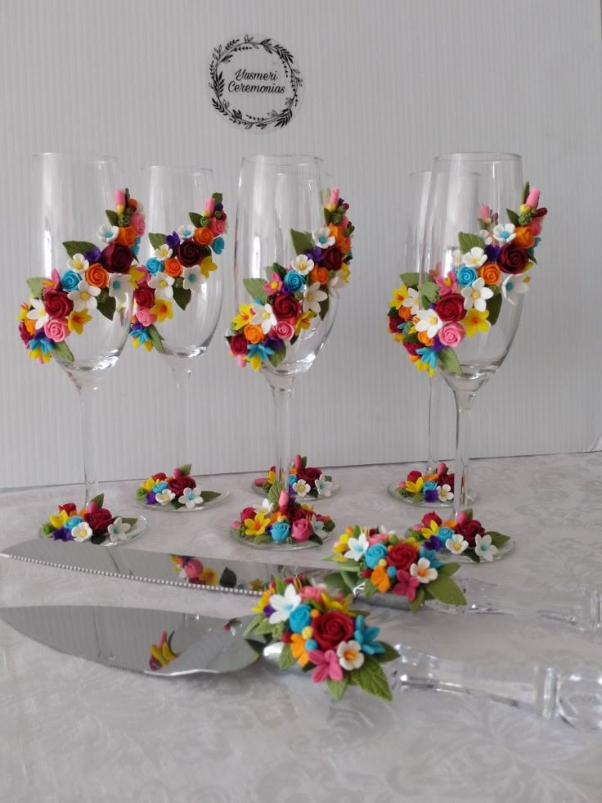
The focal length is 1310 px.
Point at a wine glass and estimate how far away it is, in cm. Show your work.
Location: (84, 287)
Opposite edges: (74, 156), (97, 539)
Span in pixels = √((97 − 74)² + (539 − 156)²) = 384 px
Real span ≈ 21.0 cm
Depth = focal length × real span ÷ span in pixels = 1310 × 21.0 ÷ 384 = 71.6 cm
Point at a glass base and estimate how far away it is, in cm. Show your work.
Location: (424, 502)
Opposite edges: (389, 495), (475, 501)
Span in pixels = √((475 − 389)² + (501 − 495)²) = 86 px
Real span ≈ 5.6 cm
Depth = focal length × real span ÷ span in pixels = 1310 × 5.6 ÷ 86 = 85.3 cm
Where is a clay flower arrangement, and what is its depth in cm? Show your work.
Location: (467, 286)
Opposite edges: (408, 355), (541, 208)
Span in pixels = √((541 − 408)² + (355 − 208)²) = 198 px
Real span ≈ 10.5 cm
Depth = focal length × real span ÷ span in pixels = 1310 × 10.5 ÷ 198 = 69.5 cm
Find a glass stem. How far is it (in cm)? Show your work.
Location: (461, 448)
Opposite edges: (455, 518), (464, 390)
Span in pixels = √((464 − 455)² + (518 − 390)²) = 128 px
Real span ≈ 7.4 cm
Depth = focal length × real span ÷ span in pixels = 1310 × 7.4 ÷ 128 = 75.7 cm
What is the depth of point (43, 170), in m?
0.704
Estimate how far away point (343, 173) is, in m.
0.942
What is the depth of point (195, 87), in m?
0.912
